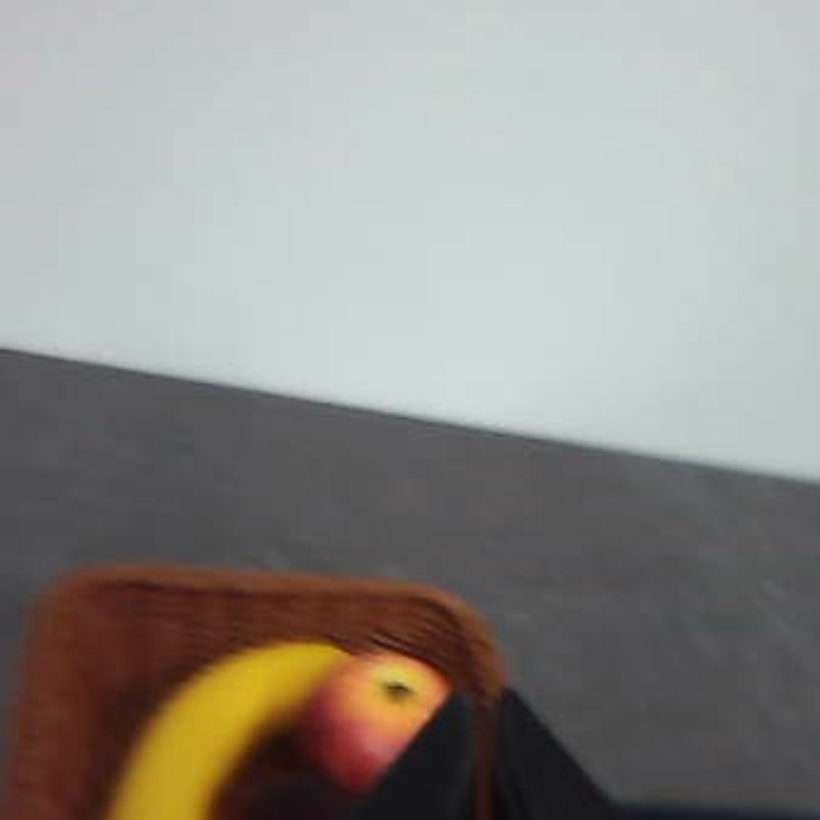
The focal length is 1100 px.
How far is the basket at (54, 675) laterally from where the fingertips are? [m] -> About 0.163m left.
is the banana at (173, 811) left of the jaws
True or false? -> true
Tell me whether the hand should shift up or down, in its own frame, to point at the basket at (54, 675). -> It's down in the gripper's frame.
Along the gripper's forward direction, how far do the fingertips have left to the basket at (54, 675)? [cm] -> Roughly 25.7cm ahead of the tips.
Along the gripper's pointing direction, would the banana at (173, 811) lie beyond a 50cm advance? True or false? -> false
